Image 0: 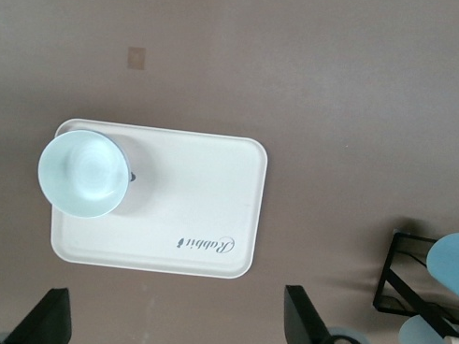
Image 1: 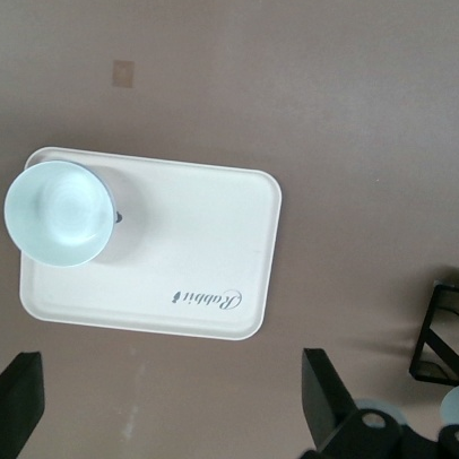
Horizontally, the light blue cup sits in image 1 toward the left.
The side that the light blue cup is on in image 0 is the left.
